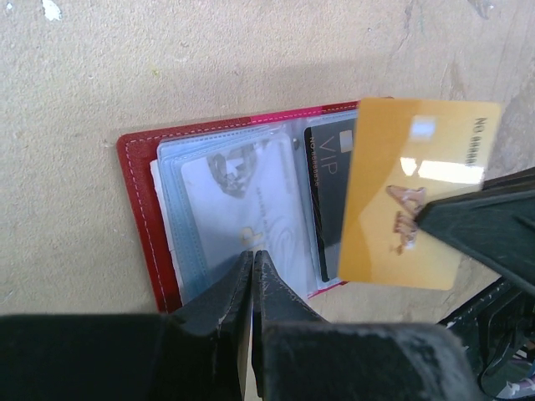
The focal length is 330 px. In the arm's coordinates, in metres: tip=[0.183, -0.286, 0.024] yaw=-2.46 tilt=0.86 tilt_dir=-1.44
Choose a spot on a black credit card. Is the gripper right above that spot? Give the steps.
Black credit card: pixel (328, 141)
Spot straight below the gripper: (240, 250)
Error right in the picture ≈ 0.045 m
Error up in the picture ≈ 0.054 m
Picture right, in the arm's axes = (cos(yaw), sin(yaw)) = (cos(-2.46), sin(-2.46)) = (-0.777, -0.630)
Picture up, in the arm's axes = (-sin(yaw), cos(yaw)) = (0.630, -0.777)
Move = error right × picture right + error up × picture up = 0.045 × (-0.777, -0.630) + 0.054 × (0.630, -0.777) = (-0.001, -0.070) m
Target = tip + move = (0.183, -0.286) + (-0.001, -0.070) = (0.182, -0.356) m
Distance to move = √((-0.001)² + (-0.070)²) = 0.070 m
Lined up (within 0.02 m)? 0.070 ≥ 0.02, so no
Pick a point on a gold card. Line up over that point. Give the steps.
Gold card: pixel (422, 150)
Spot straight below the gripper: (240, 250)
Error right in the picture ≈ 0.053 m
Error up in the picture ≈ 0.047 m
Picture right, in the arm's axes = (cos(yaw), sin(yaw)) = (cos(-2.46), sin(-2.46)) = (-0.777, -0.630)
Picture up, in the arm's axes = (-sin(yaw), cos(yaw)) = (0.630, -0.777)
Move = error right × picture right + error up × picture up = 0.053 × (-0.777, -0.630) + 0.047 × (0.630, -0.777) = (-0.012, -0.070) m
Target = tip + move = (0.183, -0.286) + (-0.012, -0.070) = (0.171, -0.356) m
Distance to move = √((-0.012)² + (-0.070)²) = 0.071 m
Lined up before the move (within 0.02 m)? 0.071 ≥ 0.02, so no
